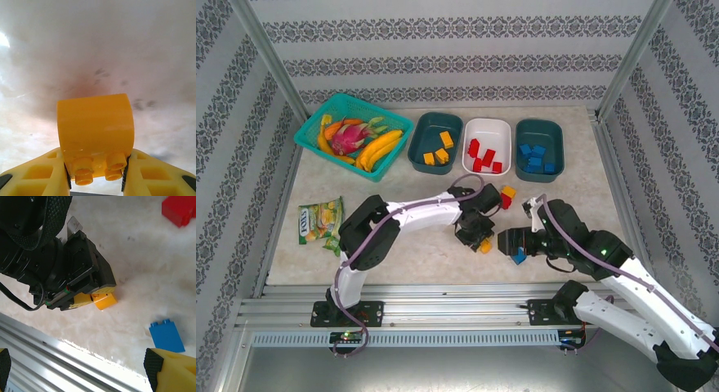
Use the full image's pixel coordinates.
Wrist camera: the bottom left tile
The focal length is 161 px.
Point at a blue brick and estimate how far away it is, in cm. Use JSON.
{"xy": [166, 335], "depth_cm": 20.5}
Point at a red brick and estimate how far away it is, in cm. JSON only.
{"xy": [183, 210], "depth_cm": 21.6}
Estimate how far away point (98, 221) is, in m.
0.31
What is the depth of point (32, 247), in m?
0.13
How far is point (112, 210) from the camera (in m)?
0.30
